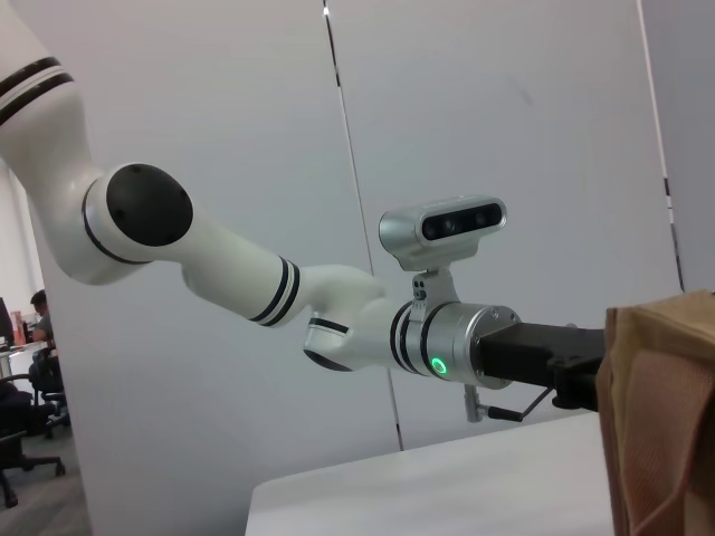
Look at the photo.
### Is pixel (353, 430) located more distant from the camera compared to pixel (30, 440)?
no

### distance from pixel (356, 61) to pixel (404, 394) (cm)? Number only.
43.3

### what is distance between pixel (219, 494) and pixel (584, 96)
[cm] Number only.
69.5

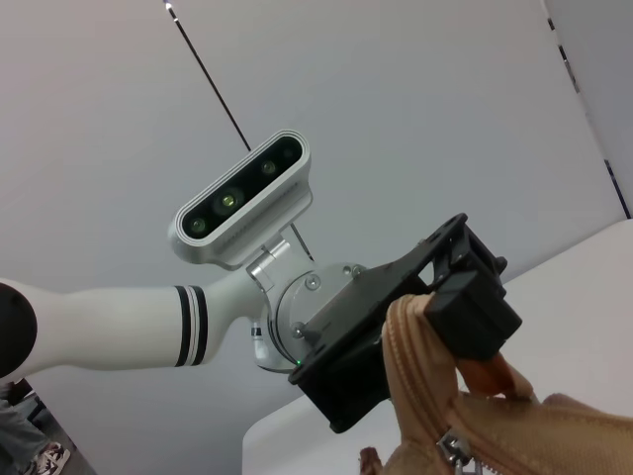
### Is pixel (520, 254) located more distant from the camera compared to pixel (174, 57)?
yes

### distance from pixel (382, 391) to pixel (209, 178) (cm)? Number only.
58.1

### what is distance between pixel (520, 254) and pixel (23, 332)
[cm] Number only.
64.6

